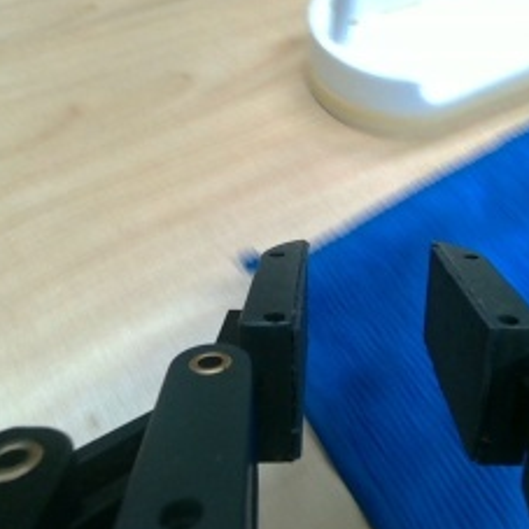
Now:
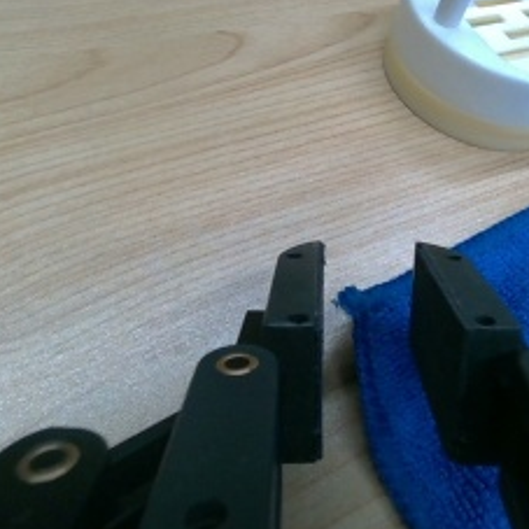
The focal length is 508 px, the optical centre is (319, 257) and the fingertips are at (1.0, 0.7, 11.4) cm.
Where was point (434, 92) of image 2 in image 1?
[342, 97]
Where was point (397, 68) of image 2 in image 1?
[314, 82]
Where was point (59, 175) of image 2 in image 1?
[50, 203]
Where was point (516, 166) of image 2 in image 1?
[422, 149]
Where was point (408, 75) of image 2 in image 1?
[322, 86]
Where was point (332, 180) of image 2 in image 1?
[267, 179]
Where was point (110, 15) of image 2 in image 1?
[84, 74]
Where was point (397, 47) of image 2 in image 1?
[311, 65]
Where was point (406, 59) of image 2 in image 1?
[318, 74]
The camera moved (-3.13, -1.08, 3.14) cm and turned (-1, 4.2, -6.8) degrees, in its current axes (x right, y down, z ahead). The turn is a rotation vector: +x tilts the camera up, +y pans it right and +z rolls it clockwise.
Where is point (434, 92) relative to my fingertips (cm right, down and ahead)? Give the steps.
Same point in image 1: (342, 97)
Lens distortion: small
With the camera's turn undone = (342, 97) rotated by (1, -4.2, 6.8) degrees = (324, 89)
Disparity in x = 324 - 434 = -110 px
Pixels from centre = 324 - 319 = 5 px
Depth = (focal length * move right - pixels from centre * move ahead) / disparity = (508 * (-3.13) - 5 * 3.14) / (-110) = (-1590.04 - 15.7) / (-110) = -1605.74 / (-110) = 14.6 cm
Right of the camera = (x - centre x) * depth / focal length = (434 - 319) * 14.6 / 508 = 3.3 cm
Down from the camera = (y - centre y) * depth / focal length = (92 - 257) * 14.6 / 508 = -4.7 cm
Offset = (right, down, depth) - fingertips = (3.3, -4.7, 14.6) - (1.0, 0.7, 11.4) = (2.3, -5.4, 3.2) cm
Between the fingers? no
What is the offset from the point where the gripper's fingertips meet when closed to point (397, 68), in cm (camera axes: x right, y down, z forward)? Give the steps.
Same point in image 1: (314, 82)
Lens distortion: small
With the camera's turn undone = (314, 82) rotated by (1, -4.2, 6.8) degrees = (298, 70)
Disparity in x = 298 - 397 = -99 px
Pixels from centre = 298 - 319 = -21 px
Depth = (focal length * move right - pixels from centre * move ahead) / disparity = (508 * (-3.13) - (-21) * 3.14) / (-99) = (-1590.04 - (-65.94)) / (-99) = -1524.1 / (-99) = 15.4 cm
Right of the camera = (x - centre x) * depth / focal length = (397 - 319) * 15.4 / 508 = 2.4 cm
Down from the camera = (y - centre y) * depth / focal length = (68 - 257) * 15.4 / 508 = -5.7 cm
Offset = (right, down, depth) - fingertips = (2.4, -5.7, 15.4) - (1.0, 0.7, 11.4) = (1.4, -6.4, 4.0) cm
Between the fingers? no
